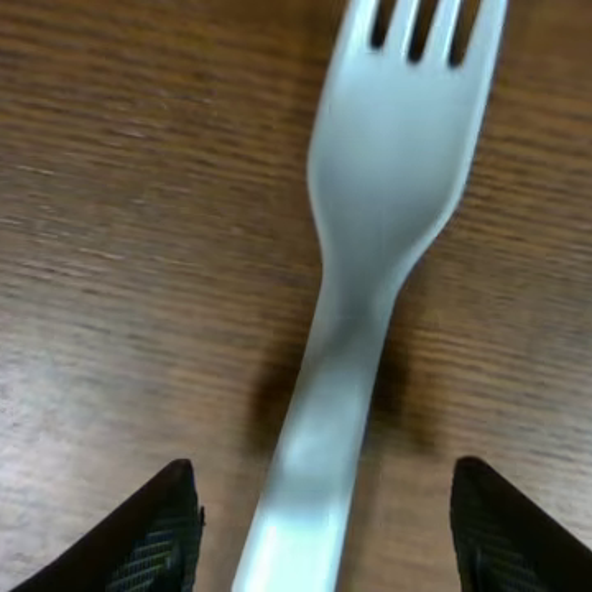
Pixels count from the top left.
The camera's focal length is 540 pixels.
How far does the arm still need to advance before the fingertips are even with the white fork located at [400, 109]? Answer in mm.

Approximately 15 millimeters

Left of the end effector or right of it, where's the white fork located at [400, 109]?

Right

